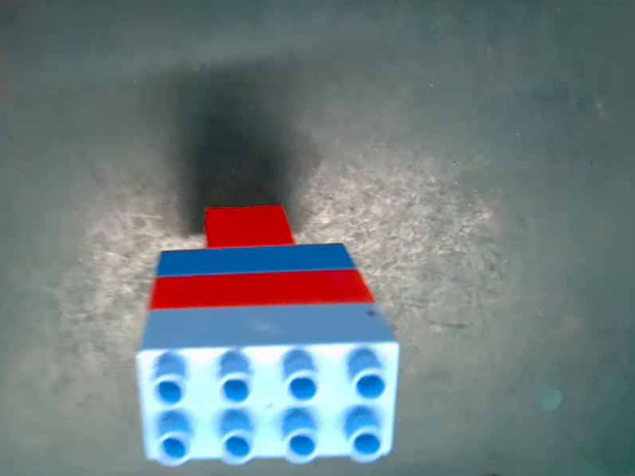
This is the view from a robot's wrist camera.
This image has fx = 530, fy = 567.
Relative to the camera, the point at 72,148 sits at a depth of 19.5 centimetres.
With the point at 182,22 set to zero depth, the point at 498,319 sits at 6.7 centimetres.
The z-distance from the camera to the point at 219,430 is 13.3 centimetres.
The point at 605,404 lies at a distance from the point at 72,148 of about 26.0 centimetres.
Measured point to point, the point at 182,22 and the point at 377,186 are 9.7 centimetres apart.
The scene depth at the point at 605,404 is 28.0 centimetres.
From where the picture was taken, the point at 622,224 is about 24.8 centimetres away.
